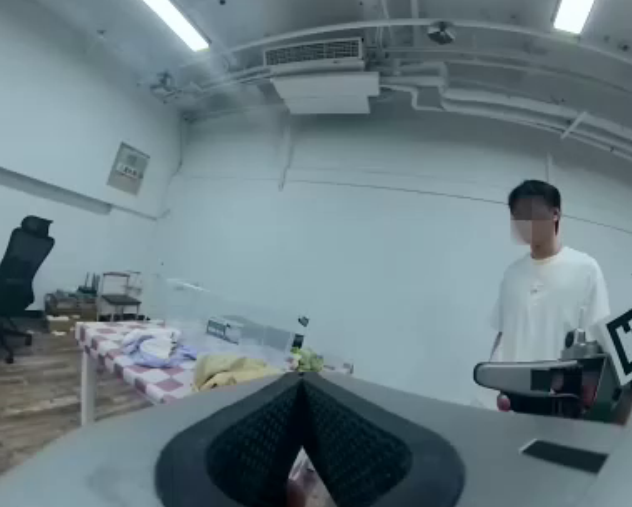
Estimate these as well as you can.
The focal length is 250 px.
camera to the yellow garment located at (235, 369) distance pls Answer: 72 centimetres
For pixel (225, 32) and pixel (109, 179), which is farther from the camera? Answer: pixel (109, 179)
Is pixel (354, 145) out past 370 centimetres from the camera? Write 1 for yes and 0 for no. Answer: 0
